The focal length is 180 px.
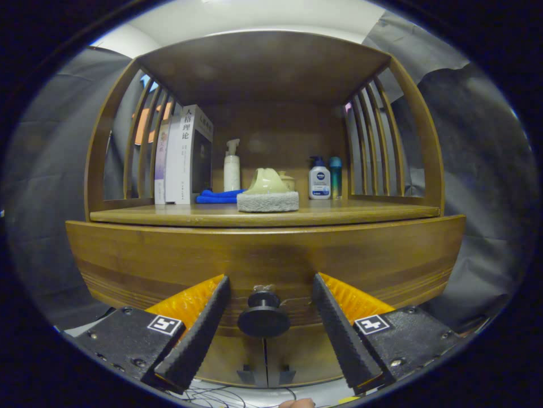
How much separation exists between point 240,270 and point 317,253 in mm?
71

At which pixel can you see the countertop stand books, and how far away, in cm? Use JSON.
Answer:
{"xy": [185, 155], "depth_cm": 35.4}

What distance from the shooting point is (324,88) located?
400mm

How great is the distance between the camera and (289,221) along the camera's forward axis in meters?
0.171

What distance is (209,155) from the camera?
486 millimetres

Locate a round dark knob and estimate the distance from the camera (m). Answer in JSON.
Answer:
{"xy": [263, 317], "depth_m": 0.103}

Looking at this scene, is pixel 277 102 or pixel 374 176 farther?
pixel 277 102

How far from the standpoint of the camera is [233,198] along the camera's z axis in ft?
1.225

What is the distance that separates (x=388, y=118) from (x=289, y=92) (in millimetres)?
302

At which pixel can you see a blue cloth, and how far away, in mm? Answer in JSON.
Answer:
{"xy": [217, 197], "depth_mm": 375}

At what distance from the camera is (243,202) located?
202 millimetres

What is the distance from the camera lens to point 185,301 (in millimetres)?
94

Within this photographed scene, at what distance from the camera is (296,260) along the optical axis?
0.154 meters

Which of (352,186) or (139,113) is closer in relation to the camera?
(139,113)

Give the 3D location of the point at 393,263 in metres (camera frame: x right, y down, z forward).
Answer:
(0.137, 0.076, 0.160)

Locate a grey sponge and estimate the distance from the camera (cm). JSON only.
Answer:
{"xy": [267, 195], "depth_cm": 19.8}

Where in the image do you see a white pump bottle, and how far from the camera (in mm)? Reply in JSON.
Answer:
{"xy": [232, 168], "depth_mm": 468}

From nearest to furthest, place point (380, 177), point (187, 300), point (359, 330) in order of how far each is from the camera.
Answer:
point (359, 330) < point (187, 300) < point (380, 177)

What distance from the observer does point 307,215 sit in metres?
0.176

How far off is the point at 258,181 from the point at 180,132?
0.285 meters

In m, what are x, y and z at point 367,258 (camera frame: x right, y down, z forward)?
(0.097, 0.062, 0.158)

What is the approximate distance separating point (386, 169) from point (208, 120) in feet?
1.584
